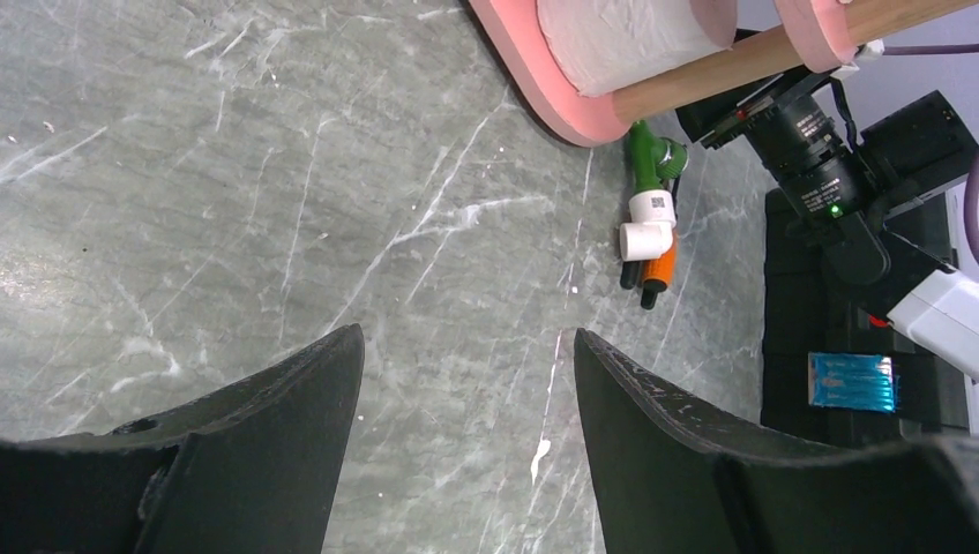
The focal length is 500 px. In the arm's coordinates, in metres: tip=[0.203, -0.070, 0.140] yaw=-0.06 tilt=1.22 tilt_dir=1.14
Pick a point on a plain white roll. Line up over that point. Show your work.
Plain white roll: pixel (620, 40)
Spot straight below the gripper: (281, 347)
Error right in the picture ≈ 0.173 m
Error up in the picture ≈ 0.209 m
Picture right, in the arm's axes = (cos(yaw), sin(yaw)) = (cos(-0.06), sin(-0.06)) = (0.998, -0.060)
Picture up, in the arm's axes = (-sin(yaw), cos(yaw)) = (0.060, 0.998)
Move = error right · picture right + error up · picture up = 0.173 · (0.998, -0.060) + 0.209 · (0.060, 0.998) = (0.185, 0.198) m
Target = tip + move = (0.203, -0.070) + (0.185, 0.198) = (0.388, 0.128) m
Length of the move = √(0.185² + 0.198²) = 0.271 m
Lined up before the move (within 0.02 m)? 0.271 ≥ 0.02, so no
